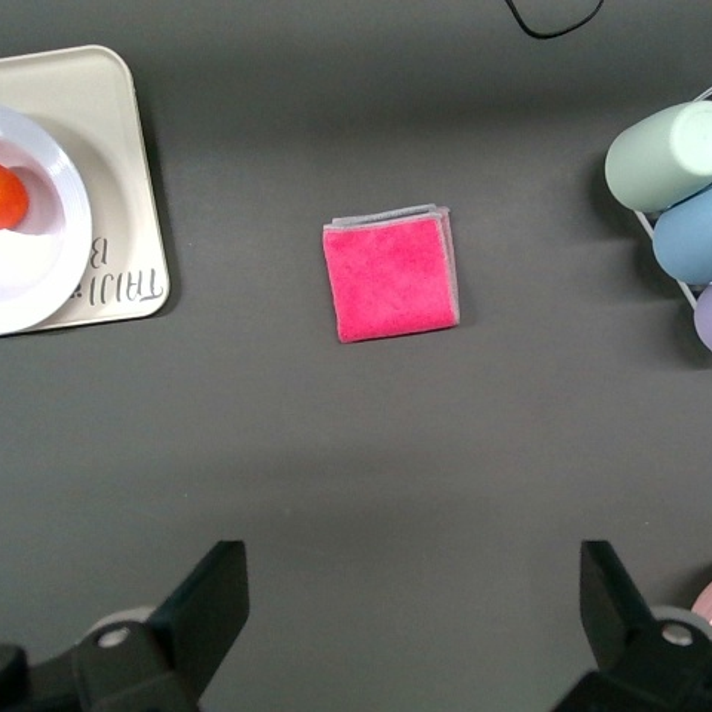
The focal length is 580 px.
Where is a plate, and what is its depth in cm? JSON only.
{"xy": [18, 275], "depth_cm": 59.9}
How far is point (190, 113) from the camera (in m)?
0.570
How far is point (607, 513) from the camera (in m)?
0.603
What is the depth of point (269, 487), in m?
0.618
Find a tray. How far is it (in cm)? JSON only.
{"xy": [74, 89], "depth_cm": 56.8}
